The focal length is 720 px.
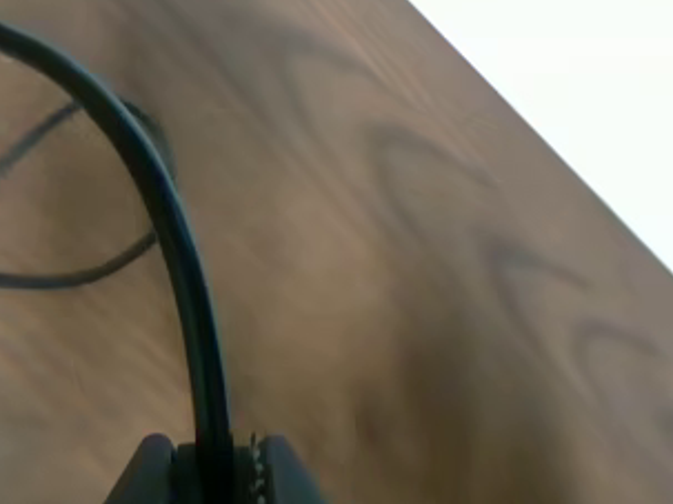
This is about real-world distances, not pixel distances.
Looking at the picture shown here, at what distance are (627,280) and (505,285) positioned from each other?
0.407ft

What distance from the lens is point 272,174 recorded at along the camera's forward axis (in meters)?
0.40

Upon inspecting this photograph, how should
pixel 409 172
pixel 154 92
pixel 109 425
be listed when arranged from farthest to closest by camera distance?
pixel 409 172 → pixel 154 92 → pixel 109 425

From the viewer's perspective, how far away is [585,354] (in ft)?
1.74

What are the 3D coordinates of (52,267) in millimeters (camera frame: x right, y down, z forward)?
(-134, 8, 325)

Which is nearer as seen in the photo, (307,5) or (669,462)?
(307,5)

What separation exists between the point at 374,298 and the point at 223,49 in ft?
0.55

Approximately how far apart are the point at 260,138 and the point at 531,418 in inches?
9.96

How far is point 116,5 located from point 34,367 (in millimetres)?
190

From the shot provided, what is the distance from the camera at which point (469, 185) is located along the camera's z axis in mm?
488

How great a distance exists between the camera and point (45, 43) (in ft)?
1.08

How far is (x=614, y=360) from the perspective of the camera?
545 mm

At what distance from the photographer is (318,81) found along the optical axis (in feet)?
1.41

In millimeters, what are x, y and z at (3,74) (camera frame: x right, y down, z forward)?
(-159, -85, 322)

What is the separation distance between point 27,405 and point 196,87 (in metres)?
0.18

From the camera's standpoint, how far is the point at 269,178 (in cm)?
40.1

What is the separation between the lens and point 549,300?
1.690 ft

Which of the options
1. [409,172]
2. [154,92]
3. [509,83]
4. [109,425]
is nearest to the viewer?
[109,425]

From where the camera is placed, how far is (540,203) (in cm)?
52.4

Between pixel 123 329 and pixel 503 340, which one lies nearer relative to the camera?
pixel 123 329

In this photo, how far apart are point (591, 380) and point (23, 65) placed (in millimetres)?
419

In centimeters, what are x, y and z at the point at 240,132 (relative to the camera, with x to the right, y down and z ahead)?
(-5.4, -6.6, 39.4)

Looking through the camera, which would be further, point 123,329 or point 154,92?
point 154,92
